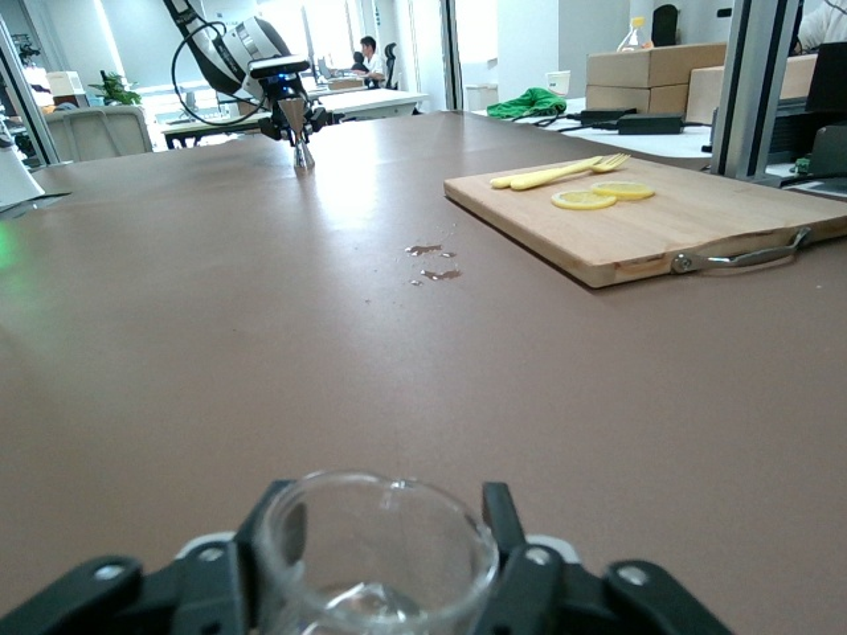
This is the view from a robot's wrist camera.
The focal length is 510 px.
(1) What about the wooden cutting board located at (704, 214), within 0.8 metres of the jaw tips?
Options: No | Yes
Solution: Yes
